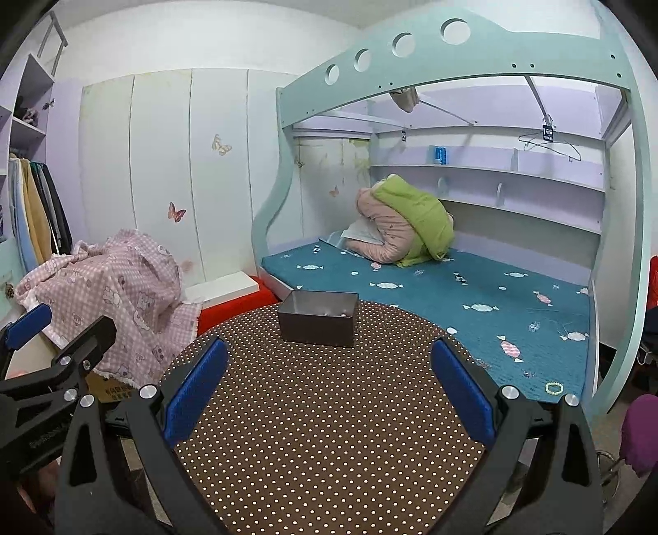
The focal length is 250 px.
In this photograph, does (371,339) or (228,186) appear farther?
(228,186)

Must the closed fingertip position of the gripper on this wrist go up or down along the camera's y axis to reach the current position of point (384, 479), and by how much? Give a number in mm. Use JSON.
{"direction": "down", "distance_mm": 204}

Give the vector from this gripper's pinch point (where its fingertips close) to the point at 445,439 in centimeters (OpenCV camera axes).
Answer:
(14.9, 18.4, 11.8)

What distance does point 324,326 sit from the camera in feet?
1.46

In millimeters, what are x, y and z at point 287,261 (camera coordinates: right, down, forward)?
(-278, -45, 1692)

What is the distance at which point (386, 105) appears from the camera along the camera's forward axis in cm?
181.6

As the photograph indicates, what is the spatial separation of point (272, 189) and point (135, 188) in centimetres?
93.9

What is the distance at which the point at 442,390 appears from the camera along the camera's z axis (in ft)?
1.07

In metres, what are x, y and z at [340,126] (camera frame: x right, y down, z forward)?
(0.089, -1.124, 1.795)

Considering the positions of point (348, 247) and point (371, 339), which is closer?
point (371, 339)

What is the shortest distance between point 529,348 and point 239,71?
218.7cm

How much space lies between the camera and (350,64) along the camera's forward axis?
2.970ft

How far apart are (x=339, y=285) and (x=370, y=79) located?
1027mm

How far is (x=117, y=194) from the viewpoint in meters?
1.06

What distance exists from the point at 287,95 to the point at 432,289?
1.49 meters

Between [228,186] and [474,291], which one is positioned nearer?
[474,291]

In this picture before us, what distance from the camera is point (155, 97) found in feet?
3.30

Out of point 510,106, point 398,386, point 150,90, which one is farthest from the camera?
point 510,106

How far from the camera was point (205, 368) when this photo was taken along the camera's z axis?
89 mm

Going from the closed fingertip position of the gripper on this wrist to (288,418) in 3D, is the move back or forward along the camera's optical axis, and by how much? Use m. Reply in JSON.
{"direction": "forward", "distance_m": 0.180}

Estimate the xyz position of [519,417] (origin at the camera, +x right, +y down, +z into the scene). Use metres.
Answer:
(0.058, 0.045, 0.050)

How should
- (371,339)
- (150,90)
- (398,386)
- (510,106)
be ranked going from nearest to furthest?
(398,386), (371,339), (150,90), (510,106)

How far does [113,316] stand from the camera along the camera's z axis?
2.089 feet

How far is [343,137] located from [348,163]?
0.745 ft

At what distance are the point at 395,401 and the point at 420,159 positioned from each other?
1.85 m

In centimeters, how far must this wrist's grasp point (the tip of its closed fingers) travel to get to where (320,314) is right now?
31.9

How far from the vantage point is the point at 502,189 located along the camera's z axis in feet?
4.20
